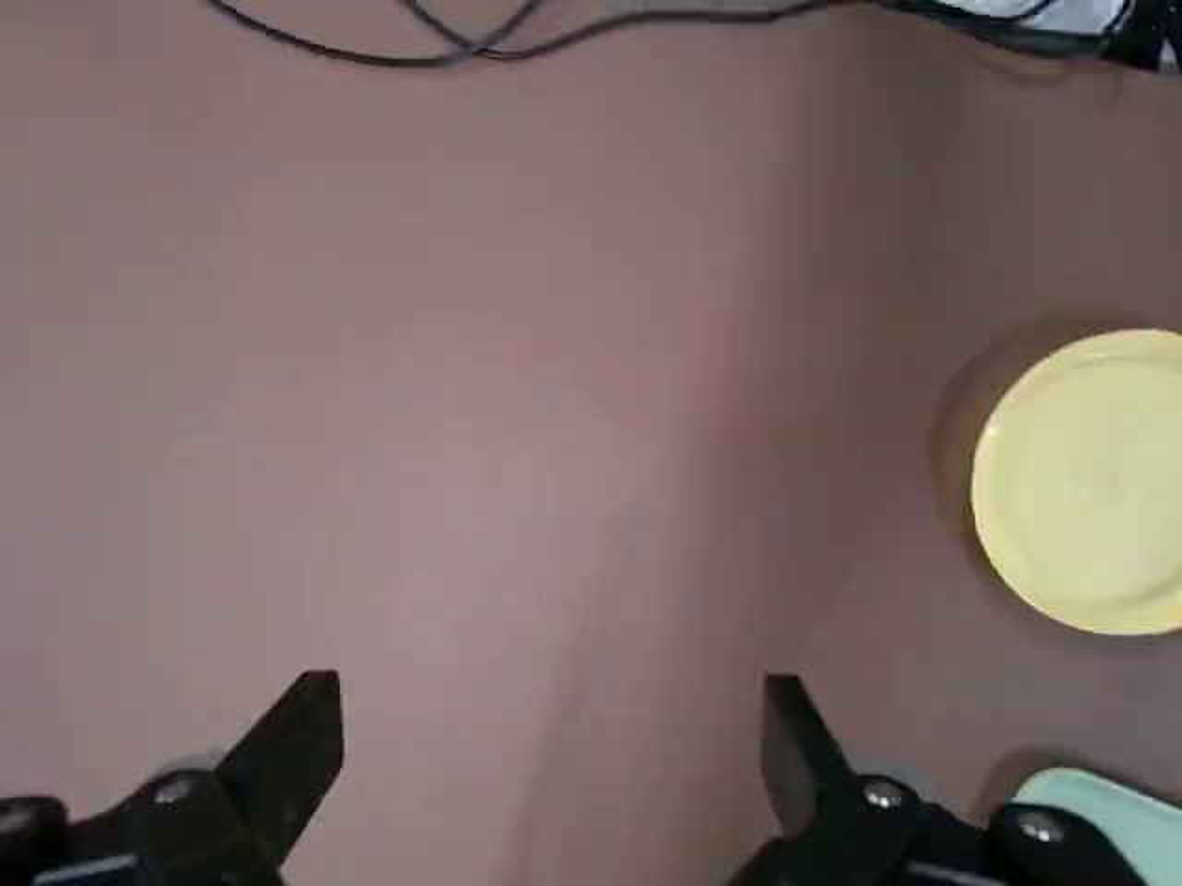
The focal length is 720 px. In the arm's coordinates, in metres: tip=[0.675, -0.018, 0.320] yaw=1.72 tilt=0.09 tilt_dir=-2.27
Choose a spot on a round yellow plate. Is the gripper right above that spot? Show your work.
Round yellow plate: pixel (1077, 462)
Going straight down, the gripper lands at: (620, 502)
Gap right in the picture ~ 0.288 m
Gap up in the picture ~ 0.026 m
Picture right, in the arm's axes = (cos(yaw), sin(yaw)) = (cos(1.72), sin(1.72)) = (-0.149, 0.989)
Picture up, in the arm's axes = (-sin(yaw), cos(yaw)) = (-0.989, -0.149)
Move = gap right * picture right + gap up * picture up = 0.288 * (-0.149, 0.989) + 0.026 * (-0.989, -0.149) = (-0.069, 0.281) m
Target = tip + move = (0.675, -0.018) + (-0.069, 0.281) = (0.606, 0.263) m
Length of the move = sqrt((-0.069)**2 + 0.281**2) = 0.289 m
Lined up (within 0.02 m)? 0.289 >= 0.02, so no
